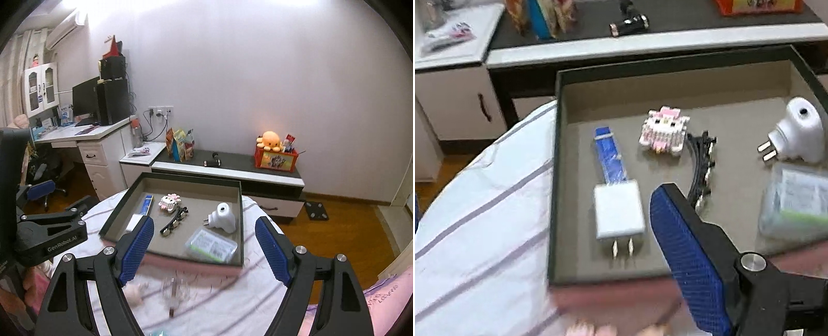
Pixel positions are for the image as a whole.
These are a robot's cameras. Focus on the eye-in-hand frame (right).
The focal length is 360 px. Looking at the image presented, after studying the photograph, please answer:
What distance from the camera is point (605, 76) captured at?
0.387 meters

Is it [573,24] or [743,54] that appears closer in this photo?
[743,54]

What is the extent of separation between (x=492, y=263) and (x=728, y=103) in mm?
302

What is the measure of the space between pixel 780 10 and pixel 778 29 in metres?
0.127

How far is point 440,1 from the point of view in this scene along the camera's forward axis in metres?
1.185

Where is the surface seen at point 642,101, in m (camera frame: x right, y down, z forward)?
(0.024, -0.074, 0.409)

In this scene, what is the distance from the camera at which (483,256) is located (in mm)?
302

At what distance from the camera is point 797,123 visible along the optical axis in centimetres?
31.7

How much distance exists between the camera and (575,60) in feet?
3.430

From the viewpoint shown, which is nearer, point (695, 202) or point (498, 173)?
point (695, 202)

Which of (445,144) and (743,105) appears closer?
(743,105)

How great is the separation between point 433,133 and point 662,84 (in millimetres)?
1121

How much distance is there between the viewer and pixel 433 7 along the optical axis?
1.100 meters

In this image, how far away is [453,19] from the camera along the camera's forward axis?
1.160 m

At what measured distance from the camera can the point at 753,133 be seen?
1.240 ft

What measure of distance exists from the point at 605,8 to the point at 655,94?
3.093ft

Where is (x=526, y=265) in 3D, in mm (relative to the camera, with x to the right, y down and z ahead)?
(-77, 85, 298)
